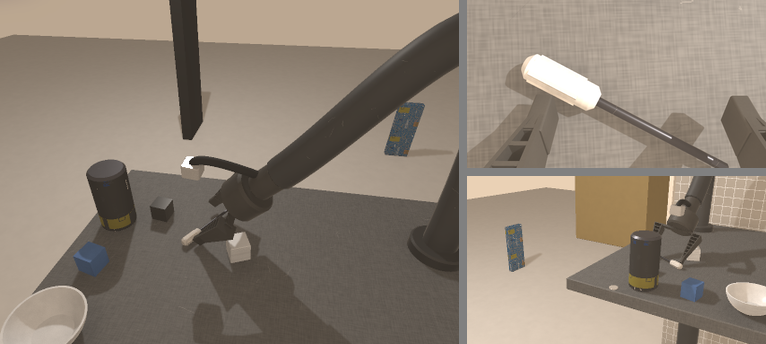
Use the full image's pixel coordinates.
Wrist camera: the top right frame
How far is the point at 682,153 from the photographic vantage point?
13.6 centimetres

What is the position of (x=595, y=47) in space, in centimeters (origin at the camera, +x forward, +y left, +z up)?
(13.4, 1.2, 2.0)

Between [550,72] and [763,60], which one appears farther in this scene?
[763,60]

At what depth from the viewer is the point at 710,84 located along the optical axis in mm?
140

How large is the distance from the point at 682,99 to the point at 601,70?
0.161 feet

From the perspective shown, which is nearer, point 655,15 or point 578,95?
point 578,95

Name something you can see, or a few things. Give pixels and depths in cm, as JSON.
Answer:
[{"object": "screwdriver", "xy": [590, 97], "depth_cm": 11.7}]

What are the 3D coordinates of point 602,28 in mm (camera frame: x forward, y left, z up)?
(135, 8, 31)

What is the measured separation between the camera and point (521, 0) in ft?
0.430

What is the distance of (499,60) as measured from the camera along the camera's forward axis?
0.128 m

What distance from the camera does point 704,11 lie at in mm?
141

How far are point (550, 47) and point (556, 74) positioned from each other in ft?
0.074

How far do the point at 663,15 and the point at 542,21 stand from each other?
0.068 metres

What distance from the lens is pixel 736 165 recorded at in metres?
0.139

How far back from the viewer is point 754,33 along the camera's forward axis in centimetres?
14.4

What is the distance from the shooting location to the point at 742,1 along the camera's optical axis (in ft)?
0.473

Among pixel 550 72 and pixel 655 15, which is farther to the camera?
pixel 655 15
